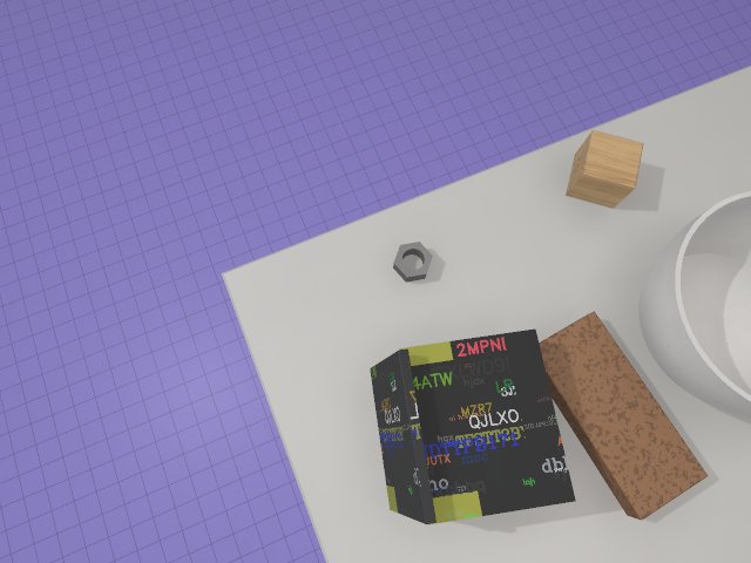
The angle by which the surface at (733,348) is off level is 0°.
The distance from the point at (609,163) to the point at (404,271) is 6.7 in.
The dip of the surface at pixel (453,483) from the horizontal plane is 0°.
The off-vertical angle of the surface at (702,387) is 5°.
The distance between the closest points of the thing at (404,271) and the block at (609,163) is 4.8 in.
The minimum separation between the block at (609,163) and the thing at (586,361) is 3.7 in.
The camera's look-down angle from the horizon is 74°.
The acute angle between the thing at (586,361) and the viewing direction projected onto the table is 31°.
